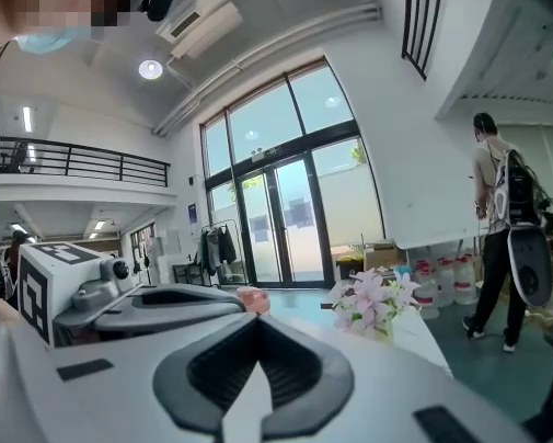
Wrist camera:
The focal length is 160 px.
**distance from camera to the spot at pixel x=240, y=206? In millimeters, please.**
3292 mm

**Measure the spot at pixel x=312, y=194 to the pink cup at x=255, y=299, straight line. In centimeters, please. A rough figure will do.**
257 cm

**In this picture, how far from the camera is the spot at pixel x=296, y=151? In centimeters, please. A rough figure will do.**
283 cm

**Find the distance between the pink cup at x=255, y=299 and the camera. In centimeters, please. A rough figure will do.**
38 cm

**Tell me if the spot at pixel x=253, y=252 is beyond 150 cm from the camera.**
Yes

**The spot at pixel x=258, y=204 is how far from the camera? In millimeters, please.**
3205 mm

